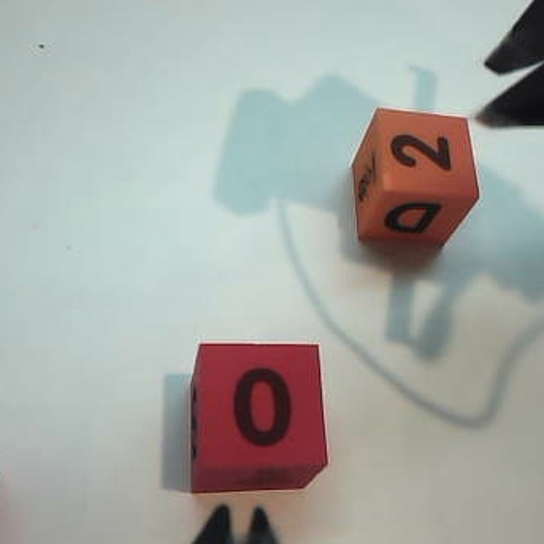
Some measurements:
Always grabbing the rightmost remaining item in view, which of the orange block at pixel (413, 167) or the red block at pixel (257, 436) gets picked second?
the red block

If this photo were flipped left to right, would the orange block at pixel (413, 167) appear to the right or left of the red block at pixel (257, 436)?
left

